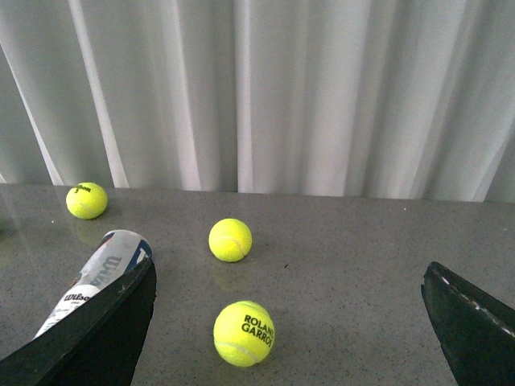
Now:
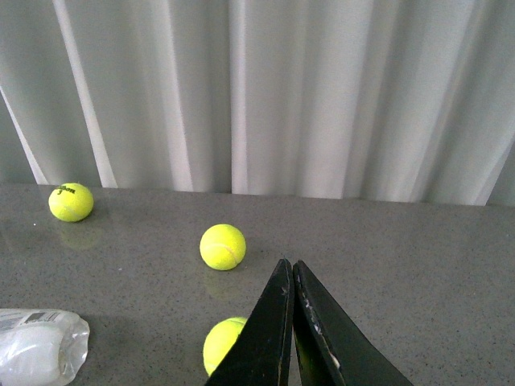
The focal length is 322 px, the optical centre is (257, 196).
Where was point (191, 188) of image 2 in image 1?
[199, 187]
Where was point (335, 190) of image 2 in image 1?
[337, 188]
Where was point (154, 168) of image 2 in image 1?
[163, 168]
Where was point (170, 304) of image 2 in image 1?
[181, 292]
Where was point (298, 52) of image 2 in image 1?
[300, 57]
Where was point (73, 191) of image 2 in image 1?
[89, 190]
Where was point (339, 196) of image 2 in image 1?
[341, 194]
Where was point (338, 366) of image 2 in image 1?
on the gripper
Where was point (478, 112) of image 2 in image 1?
[473, 111]
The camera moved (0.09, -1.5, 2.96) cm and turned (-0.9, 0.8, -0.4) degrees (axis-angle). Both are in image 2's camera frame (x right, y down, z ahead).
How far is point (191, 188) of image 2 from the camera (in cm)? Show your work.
Same point in image 1: (199, 187)
Lens distortion: small
Without the rotation = (199, 187) rotated by (0.9, -0.8, 0.4) degrees = (194, 181)
Shift in y = 181 - 188 = -7 px, too small to triangulate
Depth by eye ≈ 68.7 cm
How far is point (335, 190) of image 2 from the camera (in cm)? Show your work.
Same point in image 1: (337, 188)
Lens distortion: small
Without the rotation = (337, 188) rotated by (0.9, -0.8, 0.4) degrees = (332, 184)
Shift in y = 184 - 190 = -6 px, too small to triangulate
Depth by eye ≈ 68.7 cm
